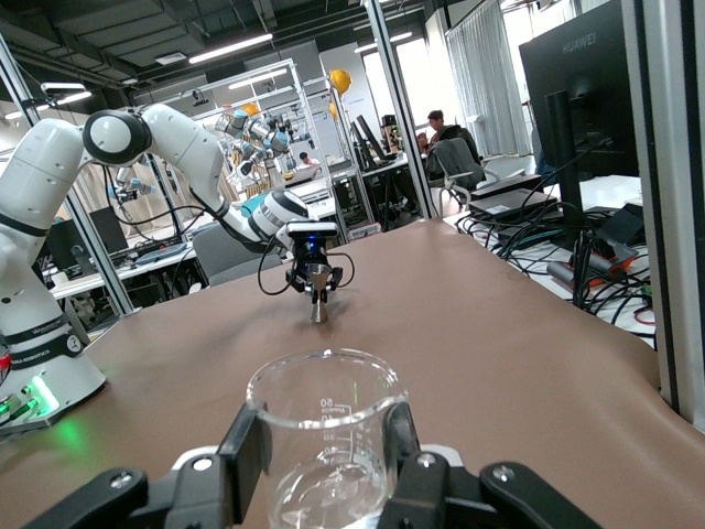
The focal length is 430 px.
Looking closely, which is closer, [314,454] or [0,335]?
[314,454]

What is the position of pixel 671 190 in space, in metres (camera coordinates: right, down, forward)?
(0.253, -0.061, 0.338)

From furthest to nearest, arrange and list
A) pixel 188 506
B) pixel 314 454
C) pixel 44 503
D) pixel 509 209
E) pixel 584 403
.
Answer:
pixel 509 209
pixel 44 503
pixel 584 403
pixel 314 454
pixel 188 506

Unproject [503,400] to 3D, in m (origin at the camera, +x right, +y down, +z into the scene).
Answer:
(0.184, 0.167, 0.527)

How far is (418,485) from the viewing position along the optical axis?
0.10 meters

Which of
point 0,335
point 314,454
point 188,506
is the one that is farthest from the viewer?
point 0,335

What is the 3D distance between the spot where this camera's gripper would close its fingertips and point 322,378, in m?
0.02

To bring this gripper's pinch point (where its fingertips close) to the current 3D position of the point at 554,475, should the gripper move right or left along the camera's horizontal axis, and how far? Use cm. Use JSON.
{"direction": "right", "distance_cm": 20.2}

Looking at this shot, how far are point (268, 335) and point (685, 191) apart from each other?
797 millimetres

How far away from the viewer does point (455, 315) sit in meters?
0.78

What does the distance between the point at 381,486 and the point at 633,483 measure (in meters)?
0.35

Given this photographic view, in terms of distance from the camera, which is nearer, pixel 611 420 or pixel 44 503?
pixel 611 420

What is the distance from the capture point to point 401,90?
4.581 feet

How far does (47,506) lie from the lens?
59.6 centimetres

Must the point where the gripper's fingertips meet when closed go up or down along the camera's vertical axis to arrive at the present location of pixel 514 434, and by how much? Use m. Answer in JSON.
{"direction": "down", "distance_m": 0.127}

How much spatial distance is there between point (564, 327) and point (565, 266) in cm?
20.5

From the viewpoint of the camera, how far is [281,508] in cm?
14.2

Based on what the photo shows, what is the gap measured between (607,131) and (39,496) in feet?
3.80

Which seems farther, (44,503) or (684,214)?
(44,503)

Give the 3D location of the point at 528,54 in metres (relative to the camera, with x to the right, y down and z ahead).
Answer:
(0.417, -0.510, 1.019)

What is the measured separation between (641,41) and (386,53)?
1.17 metres

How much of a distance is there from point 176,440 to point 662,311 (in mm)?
669

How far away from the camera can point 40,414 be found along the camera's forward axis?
840 mm

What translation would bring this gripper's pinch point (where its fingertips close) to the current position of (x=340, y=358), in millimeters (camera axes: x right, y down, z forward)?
(5, -23, 4)

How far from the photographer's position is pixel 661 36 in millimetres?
306

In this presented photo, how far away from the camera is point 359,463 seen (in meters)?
0.14

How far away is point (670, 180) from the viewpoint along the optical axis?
0.34 m
